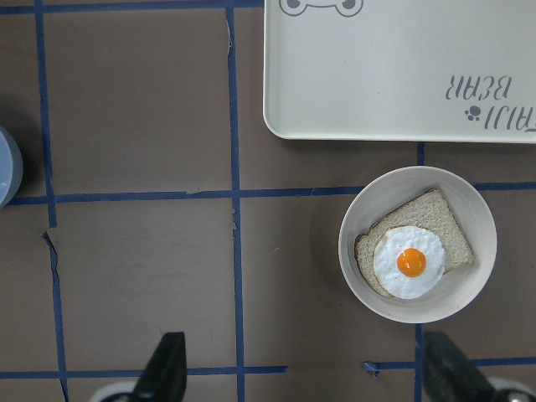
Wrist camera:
**lateral delta fingertips to the plate @ <456, 300>
[A] right: 22.2 centimeters
[B] left: 22.2 centimeters**
A

**Suppose you drive the end effector forward by 10 centimeters. Would you still come up short of the plate @ <456, 300>?
[A] No
[B] Yes**
B

